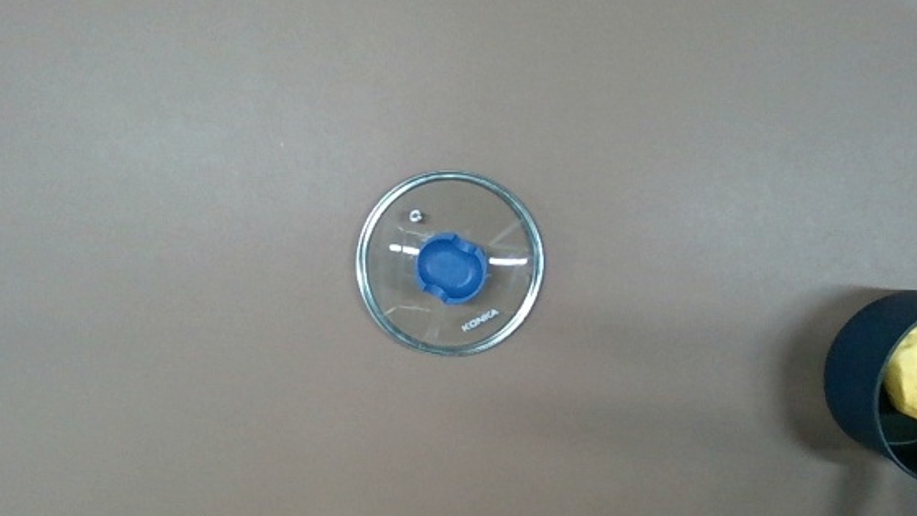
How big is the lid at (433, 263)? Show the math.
Physical size ≈ 17.2 cm
Edges: (357, 263), (542, 263)
Apparent size = 542 − 357 = 185 px
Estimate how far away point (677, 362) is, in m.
0.60
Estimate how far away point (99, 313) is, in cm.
59.9
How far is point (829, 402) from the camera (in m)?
0.60
